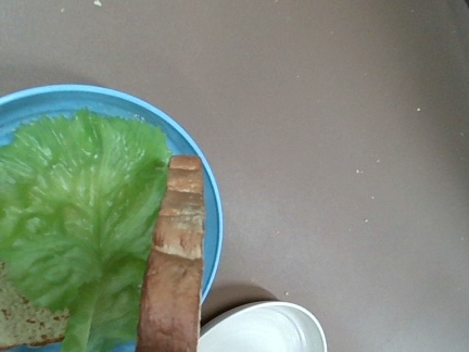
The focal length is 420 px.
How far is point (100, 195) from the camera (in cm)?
19.1
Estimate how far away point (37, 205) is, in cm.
18.6
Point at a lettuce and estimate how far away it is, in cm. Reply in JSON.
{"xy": [74, 235], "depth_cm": 19.0}
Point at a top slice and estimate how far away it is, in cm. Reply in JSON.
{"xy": [170, 311], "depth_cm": 12.2}
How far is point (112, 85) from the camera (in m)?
0.258
